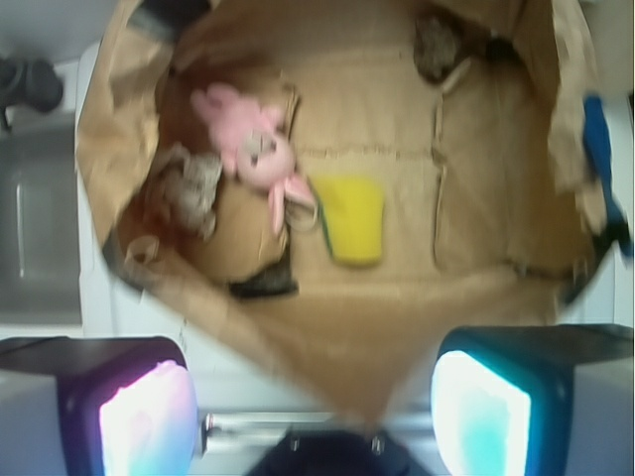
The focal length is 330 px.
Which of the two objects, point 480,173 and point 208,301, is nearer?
point 208,301

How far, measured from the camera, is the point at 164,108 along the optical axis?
0.241m

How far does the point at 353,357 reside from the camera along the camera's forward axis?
0.520 ft

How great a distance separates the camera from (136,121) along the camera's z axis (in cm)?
14.8

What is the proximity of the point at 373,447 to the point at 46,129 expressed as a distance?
1.248 feet

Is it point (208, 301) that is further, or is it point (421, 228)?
point (421, 228)

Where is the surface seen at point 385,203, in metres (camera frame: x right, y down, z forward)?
(0.059, -0.028, 0.232)

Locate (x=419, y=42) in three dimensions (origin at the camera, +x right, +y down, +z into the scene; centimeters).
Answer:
(8.1, -13.9, 21.8)

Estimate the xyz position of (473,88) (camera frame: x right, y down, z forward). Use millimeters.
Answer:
(123, -110, 225)

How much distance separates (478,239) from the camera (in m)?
0.225

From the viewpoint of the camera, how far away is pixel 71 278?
1.086 ft

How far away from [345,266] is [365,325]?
0.164ft

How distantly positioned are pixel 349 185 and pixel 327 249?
53mm

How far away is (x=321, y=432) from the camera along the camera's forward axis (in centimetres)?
23.5

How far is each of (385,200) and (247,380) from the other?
0.166m

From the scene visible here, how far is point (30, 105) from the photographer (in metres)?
0.261

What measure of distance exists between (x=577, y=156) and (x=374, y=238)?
111mm

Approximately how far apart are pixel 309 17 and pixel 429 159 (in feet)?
0.428

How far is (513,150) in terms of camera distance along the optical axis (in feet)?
0.740

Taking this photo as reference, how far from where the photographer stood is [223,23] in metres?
0.210
